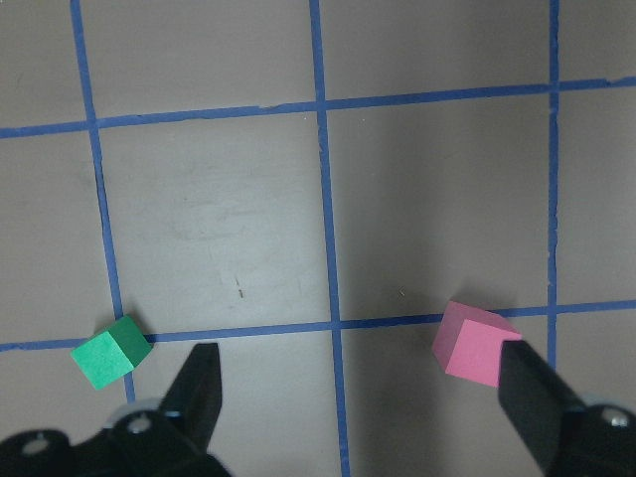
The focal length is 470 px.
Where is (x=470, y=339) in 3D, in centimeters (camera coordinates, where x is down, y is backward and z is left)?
(9.9, -45.2, -14.0)

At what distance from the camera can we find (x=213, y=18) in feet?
1.519

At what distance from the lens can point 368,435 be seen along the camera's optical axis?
0.535 m

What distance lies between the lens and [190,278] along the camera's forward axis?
1.661 ft

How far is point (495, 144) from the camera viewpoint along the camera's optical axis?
0.482 meters

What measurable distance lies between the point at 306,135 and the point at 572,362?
15.24 inches

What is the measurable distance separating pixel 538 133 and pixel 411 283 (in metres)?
0.203

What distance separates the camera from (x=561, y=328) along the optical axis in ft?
1.685

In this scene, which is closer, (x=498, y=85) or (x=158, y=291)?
(x=498, y=85)

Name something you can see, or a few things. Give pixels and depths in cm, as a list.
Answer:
- pink cube (476, 343): 45.2 cm

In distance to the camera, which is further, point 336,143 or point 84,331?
point 84,331

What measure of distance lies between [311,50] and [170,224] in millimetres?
233

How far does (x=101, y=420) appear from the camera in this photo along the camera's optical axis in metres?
0.533

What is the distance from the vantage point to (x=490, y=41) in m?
0.466

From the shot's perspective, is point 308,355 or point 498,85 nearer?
point 498,85

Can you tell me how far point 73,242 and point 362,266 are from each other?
1.026 ft

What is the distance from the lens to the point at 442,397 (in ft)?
1.730

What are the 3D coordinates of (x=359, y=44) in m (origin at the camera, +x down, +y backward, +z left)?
(-0.194, -0.467, -0.033)
